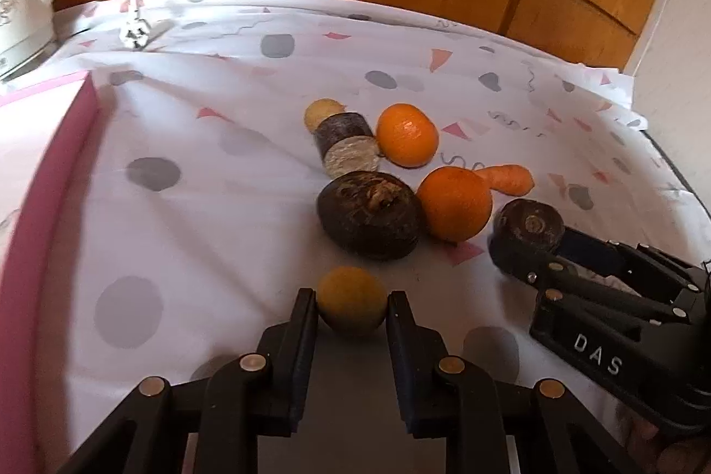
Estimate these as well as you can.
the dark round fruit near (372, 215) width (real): 5 cm.
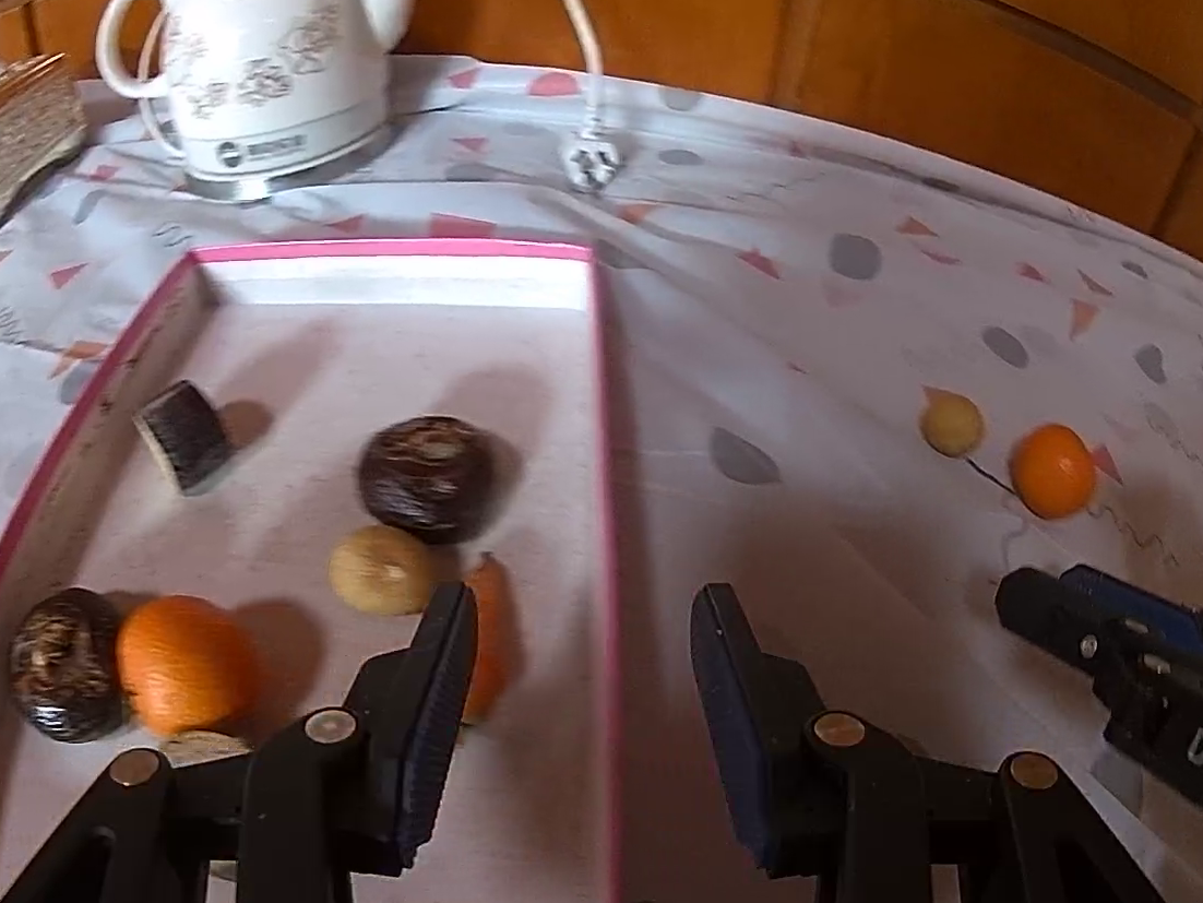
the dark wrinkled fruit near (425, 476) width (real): 4 cm.
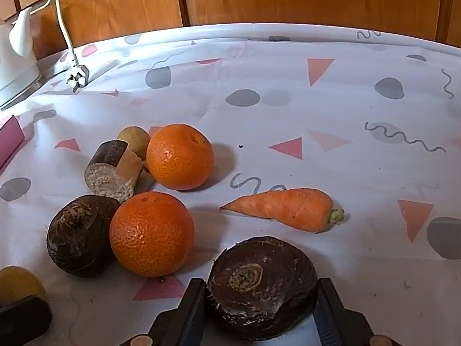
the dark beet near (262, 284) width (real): 4 cm.
